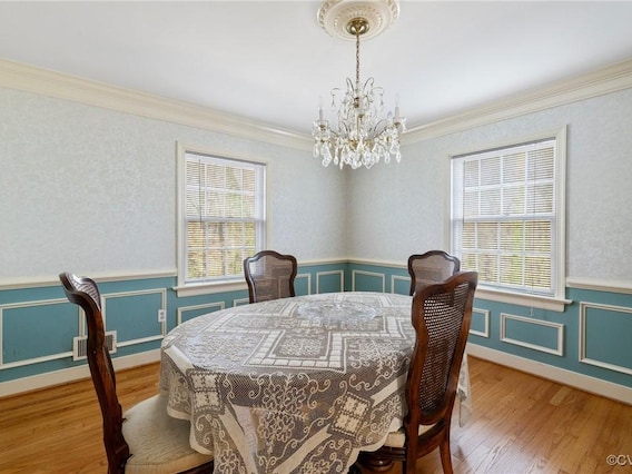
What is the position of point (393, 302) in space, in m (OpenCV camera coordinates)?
(0.56, 0.47, 2.34)

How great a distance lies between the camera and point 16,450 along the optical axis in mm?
1922

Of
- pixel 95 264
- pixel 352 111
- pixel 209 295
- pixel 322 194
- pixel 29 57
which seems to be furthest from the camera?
pixel 322 194

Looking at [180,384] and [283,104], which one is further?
[283,104]

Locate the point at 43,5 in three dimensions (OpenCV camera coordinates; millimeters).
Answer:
(-1539, -1314, 1843)

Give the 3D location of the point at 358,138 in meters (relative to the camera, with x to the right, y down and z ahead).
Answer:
(0.27, -0.61, 1.98)

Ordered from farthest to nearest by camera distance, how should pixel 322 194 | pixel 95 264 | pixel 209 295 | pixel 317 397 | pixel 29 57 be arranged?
pixel 322 194, pixel 209 295, pixel 95 264, pixel 29 57, pixel 317 397

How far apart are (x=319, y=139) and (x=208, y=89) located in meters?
1.50

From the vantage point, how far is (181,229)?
3.30 m

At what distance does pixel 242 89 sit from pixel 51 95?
1.50 m

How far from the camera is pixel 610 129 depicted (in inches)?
97.6

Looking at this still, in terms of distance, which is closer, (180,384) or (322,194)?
(180,384)

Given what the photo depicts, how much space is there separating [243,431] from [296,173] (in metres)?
3.40

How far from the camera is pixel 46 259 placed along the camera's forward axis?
2.64 metres

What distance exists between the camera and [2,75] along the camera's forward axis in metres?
2.44

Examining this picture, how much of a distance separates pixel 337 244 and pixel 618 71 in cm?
328

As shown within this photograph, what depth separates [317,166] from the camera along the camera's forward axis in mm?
4387

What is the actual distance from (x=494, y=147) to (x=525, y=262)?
1.16 metres

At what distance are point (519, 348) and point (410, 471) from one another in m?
2.29

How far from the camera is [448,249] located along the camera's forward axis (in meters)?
3.54

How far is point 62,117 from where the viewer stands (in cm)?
268

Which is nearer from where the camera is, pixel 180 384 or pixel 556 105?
pixel 180 384

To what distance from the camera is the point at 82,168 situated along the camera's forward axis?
2769mm
